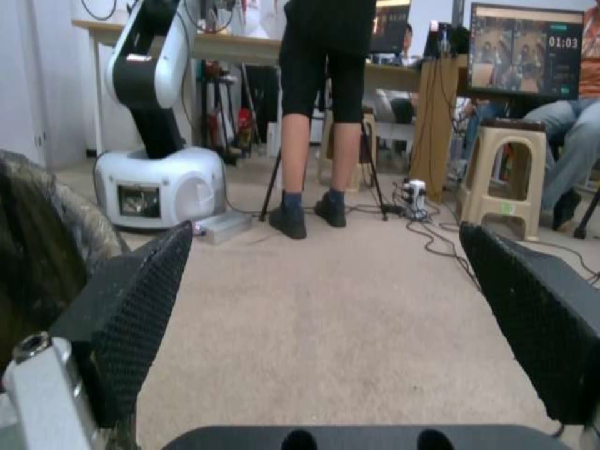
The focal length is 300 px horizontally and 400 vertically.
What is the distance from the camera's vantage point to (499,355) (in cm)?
72.4

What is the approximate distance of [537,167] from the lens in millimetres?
1340

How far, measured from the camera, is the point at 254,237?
1201 mm

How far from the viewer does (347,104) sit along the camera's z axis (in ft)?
4.122

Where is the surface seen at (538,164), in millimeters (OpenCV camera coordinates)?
(1048, -203, 1340)

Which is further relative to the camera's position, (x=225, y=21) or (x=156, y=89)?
(x=225, y=21)

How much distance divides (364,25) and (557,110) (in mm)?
1130

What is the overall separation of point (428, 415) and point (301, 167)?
0.817 meters

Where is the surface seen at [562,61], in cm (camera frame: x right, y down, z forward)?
(121.4, -57.4, 141.1)

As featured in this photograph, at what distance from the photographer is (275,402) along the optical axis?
582mm

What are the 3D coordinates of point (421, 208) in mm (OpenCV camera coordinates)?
(605, -65, 1538)

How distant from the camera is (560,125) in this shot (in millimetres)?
1533

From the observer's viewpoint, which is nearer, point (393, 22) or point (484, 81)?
point (484, 81)

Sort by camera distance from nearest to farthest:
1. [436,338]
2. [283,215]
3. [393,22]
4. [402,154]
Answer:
1. [436,338]
2. [283,215]
3. [393,22]
4. [402,154]

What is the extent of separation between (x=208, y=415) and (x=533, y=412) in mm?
623

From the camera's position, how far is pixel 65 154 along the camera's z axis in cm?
175.4

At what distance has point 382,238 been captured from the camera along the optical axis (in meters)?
1.305

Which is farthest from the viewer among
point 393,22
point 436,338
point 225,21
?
point 393,22

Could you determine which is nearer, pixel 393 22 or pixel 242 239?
pixel 242 239

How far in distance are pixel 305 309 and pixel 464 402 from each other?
404 mm

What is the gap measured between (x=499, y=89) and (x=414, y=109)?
0.939 meters

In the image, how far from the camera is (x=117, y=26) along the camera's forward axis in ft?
4.923

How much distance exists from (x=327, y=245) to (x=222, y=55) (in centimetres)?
105.3
